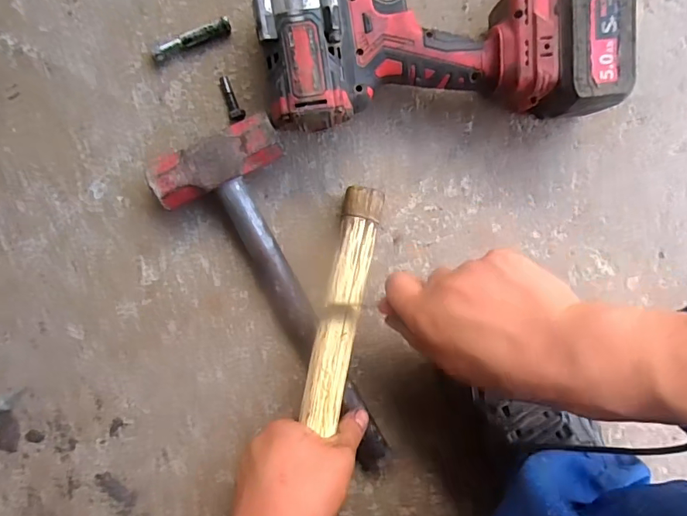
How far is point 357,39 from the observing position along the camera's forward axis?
0.341m

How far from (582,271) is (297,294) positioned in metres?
0.259

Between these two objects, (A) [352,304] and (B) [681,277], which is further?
(B) [681,277]

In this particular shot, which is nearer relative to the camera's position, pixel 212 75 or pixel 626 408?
pixel 626 408

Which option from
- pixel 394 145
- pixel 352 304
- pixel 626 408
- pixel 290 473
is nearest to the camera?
pixel 626 408

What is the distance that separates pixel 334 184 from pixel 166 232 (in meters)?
0.152

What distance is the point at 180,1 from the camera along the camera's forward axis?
37.9 cm

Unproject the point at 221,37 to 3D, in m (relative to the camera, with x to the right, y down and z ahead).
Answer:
(-0.101, -0.182, 0.384)

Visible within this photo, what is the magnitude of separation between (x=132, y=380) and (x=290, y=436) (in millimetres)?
178

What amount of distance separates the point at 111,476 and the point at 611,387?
427mm

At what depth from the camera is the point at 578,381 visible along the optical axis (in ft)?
0.807

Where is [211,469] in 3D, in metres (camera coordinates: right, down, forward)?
(-0.124, 0.197, 0.433)

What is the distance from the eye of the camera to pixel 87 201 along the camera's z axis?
400 millimetres

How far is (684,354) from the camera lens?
22.6 centimetres

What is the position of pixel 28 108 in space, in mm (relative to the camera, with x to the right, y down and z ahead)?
(-264, -125, 390)

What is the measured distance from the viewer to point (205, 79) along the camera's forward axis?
1.280 ft

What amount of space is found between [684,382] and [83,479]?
481 mm

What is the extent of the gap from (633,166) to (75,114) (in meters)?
0.483

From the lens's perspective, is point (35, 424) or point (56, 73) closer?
point (56, 73)

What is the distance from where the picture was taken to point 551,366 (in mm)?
255

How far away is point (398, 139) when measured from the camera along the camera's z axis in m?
0.401

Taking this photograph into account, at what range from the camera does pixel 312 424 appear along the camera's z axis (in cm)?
35.2

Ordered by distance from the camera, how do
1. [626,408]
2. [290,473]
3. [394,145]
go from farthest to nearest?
[394,145] → [290,473] → [626,408]
